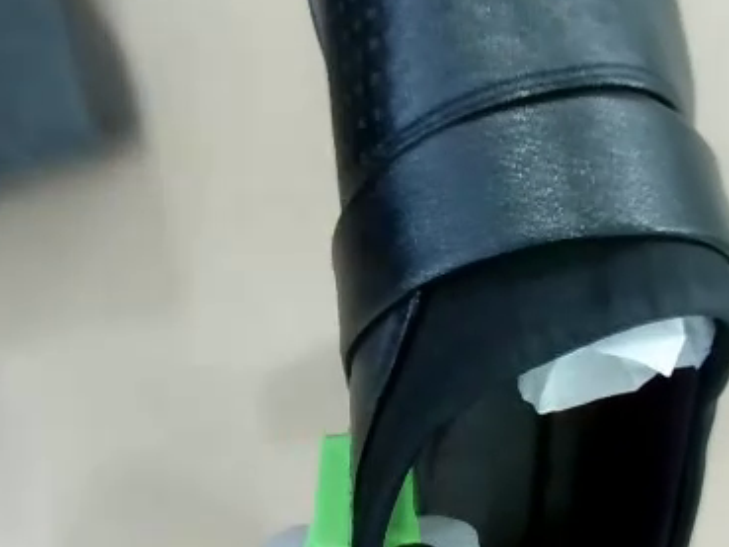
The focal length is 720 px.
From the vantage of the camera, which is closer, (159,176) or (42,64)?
(42,64)

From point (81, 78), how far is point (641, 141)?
0.217m

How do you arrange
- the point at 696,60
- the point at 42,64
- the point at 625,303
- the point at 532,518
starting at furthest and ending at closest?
the point at 696,60 > the point at 42,64 > the point at 532,518 > the point at 625,303

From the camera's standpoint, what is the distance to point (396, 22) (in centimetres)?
11.2

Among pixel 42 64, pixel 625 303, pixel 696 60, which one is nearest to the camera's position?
pixel 625 303

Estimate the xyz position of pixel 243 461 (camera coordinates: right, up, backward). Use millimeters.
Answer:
(-55, -86, -318)

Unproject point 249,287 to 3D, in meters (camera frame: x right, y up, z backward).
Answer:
(-0.051, -0.006, -0.316)

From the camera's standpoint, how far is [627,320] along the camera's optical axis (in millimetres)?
93

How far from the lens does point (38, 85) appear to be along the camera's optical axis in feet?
0.814

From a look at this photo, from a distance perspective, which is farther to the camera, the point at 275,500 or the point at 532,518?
the point at 275,500

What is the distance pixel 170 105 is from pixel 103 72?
1.53 inches

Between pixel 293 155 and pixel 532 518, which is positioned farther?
pixel 293 155

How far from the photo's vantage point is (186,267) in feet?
1.038

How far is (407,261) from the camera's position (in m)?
0.102

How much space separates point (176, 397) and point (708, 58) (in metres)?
0.298

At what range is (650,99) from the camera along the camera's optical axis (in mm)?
103

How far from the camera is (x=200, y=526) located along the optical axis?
320 mm

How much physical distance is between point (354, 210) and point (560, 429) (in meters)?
0.070

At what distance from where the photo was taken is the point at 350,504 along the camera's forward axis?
11.1 cm

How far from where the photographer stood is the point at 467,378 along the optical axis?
3.87 inches

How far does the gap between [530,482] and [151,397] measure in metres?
0.215

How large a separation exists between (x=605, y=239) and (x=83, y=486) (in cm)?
30.4

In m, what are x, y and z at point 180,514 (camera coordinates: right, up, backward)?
(-0.087, -0.114, -0.320)
